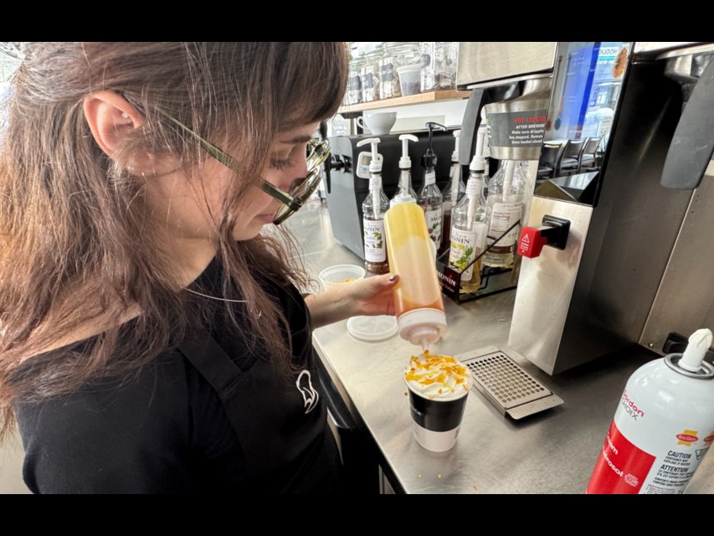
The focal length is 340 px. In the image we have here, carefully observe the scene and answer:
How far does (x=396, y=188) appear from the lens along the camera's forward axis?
4.03ft

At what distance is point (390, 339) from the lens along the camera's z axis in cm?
91

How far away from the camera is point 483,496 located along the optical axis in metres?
0.52

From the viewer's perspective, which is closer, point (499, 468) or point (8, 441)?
point (499, 468)

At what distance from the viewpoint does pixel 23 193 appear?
18.5 inches

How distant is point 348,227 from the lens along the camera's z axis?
4.55 ft

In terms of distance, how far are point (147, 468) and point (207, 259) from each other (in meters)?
0.30

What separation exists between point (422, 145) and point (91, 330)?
3.66ft

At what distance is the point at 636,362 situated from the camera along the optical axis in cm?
75

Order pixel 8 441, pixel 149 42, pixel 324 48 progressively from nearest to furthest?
1. pixel 149 42
2. pixel 324 48
3. pixel 8 441

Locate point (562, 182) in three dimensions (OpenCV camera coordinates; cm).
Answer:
(36, -15, 61)

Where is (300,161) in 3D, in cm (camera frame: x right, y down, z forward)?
(-10, -18, 58)

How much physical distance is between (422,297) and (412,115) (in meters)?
1.75

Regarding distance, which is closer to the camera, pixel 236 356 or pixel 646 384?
pixel 646 384

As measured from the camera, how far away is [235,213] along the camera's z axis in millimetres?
496

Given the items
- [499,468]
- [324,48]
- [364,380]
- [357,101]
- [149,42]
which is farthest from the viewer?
[357,101]

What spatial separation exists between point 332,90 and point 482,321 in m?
0.73

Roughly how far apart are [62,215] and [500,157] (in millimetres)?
799

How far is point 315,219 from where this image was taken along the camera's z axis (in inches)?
79.6

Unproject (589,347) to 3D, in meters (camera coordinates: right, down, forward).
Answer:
(0.48, 0.16, 0.71)

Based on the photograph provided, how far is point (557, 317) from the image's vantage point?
662mm

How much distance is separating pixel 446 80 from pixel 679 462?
1.18 metres

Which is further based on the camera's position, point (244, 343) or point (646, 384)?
point (244, 343)
